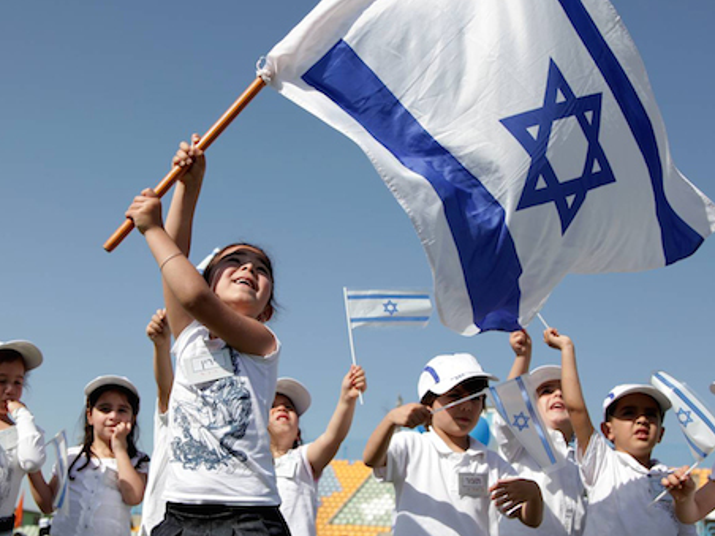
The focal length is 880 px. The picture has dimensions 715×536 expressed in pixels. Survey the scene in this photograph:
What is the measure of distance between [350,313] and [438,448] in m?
0.95

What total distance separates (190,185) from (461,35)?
181 centimetres

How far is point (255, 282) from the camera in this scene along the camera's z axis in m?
3.55

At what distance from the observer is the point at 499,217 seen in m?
4.59

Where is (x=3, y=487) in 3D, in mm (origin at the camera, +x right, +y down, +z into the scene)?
(-2067, 1288, 5010)

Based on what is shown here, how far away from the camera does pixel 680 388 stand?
17.5 ft

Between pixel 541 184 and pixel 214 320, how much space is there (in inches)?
89.4

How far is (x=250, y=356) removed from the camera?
3.29 m

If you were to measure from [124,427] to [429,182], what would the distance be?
266cm

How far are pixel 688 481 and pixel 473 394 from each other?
4.09 feet

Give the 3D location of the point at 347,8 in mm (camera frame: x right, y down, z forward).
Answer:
(-52, -1281, 4370)

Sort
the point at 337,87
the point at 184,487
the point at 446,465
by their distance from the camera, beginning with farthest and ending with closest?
1. the point at 446,465
2. the point at 337,87
3. the point at 184,487

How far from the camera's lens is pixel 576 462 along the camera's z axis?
6052 millimetres

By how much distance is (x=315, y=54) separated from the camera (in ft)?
14.0

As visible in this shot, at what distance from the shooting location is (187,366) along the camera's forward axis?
10.6 ft

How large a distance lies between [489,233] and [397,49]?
1043 millimetres

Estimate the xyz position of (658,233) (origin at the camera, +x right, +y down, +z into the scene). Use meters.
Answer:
(1.77, -0.20, 5.35)

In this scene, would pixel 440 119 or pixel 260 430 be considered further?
pixel 440 119

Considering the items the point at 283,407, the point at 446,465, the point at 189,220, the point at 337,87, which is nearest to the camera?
the point at 189,220

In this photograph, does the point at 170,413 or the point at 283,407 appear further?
the point at 283,407

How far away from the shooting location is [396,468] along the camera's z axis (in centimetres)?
506

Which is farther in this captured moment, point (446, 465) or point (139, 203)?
point (446, 465)

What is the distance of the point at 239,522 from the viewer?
298cm
